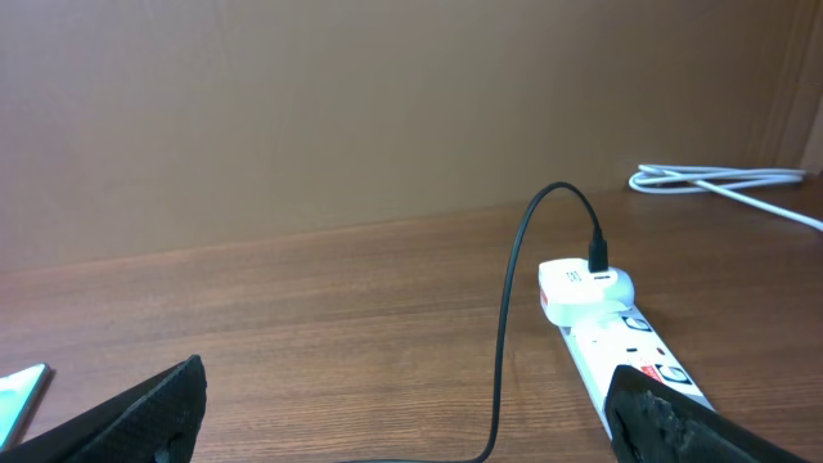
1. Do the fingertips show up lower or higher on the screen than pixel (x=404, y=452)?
Higher.
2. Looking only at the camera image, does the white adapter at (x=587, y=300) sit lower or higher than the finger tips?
Higher.
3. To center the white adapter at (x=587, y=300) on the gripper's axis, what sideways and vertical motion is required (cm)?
13.8cm right and 11.2cm down.
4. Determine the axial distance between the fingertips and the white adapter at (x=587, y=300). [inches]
Roughly 7.9in.
